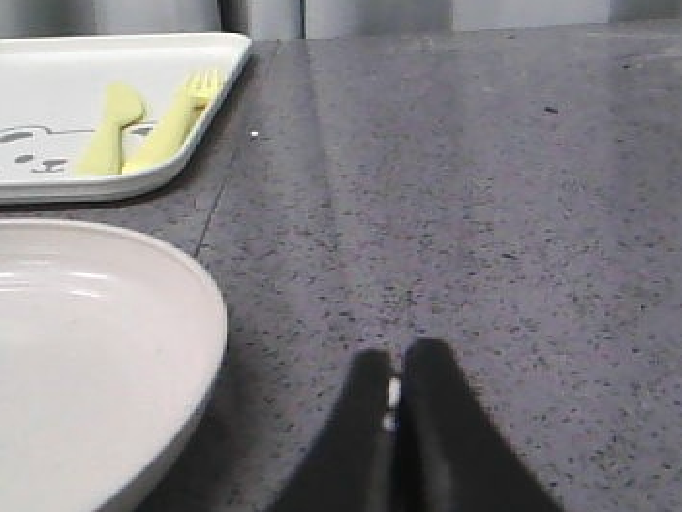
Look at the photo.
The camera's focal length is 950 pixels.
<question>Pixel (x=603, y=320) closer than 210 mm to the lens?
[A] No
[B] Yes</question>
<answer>[A] No</answer>
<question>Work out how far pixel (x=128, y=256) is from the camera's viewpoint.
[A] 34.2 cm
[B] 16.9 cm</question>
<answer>[A] 34.2 cm</answer>
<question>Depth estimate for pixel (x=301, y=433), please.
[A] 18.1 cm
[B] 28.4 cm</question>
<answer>[B] 28.4 cm</answer>
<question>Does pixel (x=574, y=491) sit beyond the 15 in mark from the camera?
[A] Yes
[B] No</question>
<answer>[B] No</answer>
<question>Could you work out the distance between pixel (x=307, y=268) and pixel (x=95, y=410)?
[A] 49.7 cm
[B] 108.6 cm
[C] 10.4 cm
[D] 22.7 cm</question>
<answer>[C] 10.4 cm</answer>
